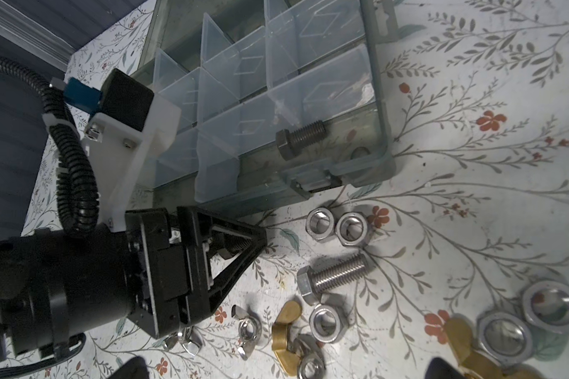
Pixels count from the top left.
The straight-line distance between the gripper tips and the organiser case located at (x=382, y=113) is 141 millimetres.
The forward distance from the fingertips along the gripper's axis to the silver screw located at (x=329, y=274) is 96 millimetres.
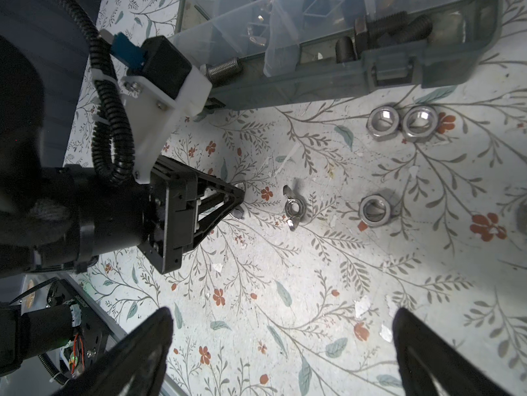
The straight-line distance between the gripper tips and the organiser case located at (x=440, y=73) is 175 millimetres.
